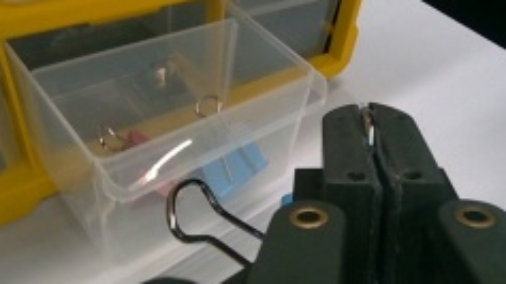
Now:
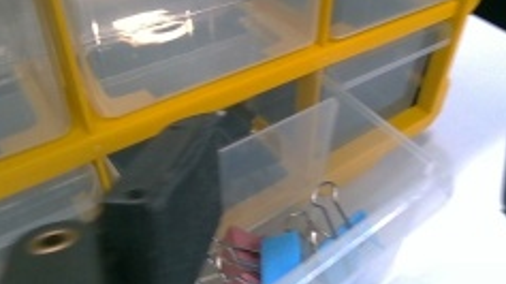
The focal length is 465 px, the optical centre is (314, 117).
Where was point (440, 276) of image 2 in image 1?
hidden
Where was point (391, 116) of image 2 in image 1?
[303, 60]
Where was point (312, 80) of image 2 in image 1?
[218, 6]
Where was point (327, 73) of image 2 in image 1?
[232, 0]
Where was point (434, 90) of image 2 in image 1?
[343, 38]
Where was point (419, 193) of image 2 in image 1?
[294, 91]
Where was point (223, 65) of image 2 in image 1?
out of view
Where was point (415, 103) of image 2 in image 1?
[326, 50]
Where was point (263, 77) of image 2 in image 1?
out of view
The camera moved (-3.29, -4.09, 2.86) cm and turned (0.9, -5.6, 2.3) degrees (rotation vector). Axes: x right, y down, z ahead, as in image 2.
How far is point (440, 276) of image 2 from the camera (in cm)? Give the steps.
In image 1: hidden, so can't triangulate
Estimated depth: about 28.4 cm
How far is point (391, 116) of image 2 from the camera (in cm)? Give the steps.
In image 1: (303, 60)
Lens distortion: small
Without the rotation = (303, 60) rotated by (-0.9, 5.6, -2.3) degrees = (346, 67)
Shift in y = 67 - 116 = -49 px
Pixels from centre = 67 - 117 = -50 px
Depth = (focal length * move down - pixels from centre * move ahead) / shift = (465 * (-4.09) - (-50) * 2.86) / (-49) = (-1901.85 - (-143)) / (-49) = -1758.85 / (-49) = 35.9 cm
